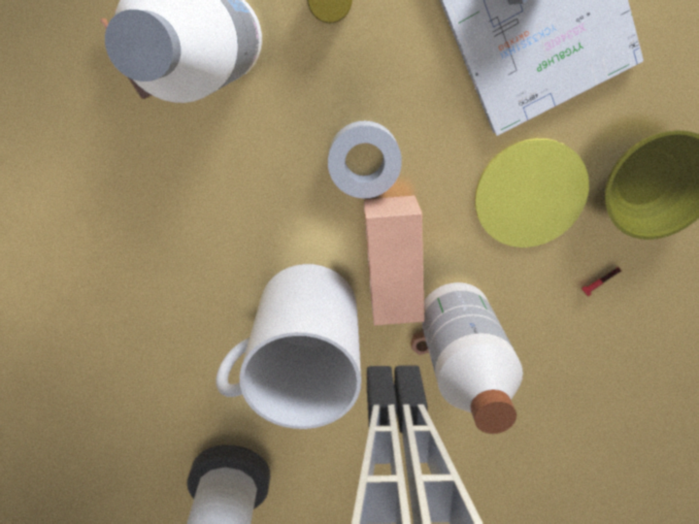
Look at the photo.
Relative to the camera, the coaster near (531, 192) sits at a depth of 43 cm.
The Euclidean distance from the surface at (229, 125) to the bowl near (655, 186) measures 36 cm.
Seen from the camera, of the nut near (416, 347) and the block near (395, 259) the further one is the nut.
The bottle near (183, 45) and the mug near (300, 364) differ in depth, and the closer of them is the bottle.
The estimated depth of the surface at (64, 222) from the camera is 44 cm.
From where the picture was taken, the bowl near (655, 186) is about 43 cm away.
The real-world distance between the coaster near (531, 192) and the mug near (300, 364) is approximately 26 cm.
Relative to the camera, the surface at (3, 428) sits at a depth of 54 cm.
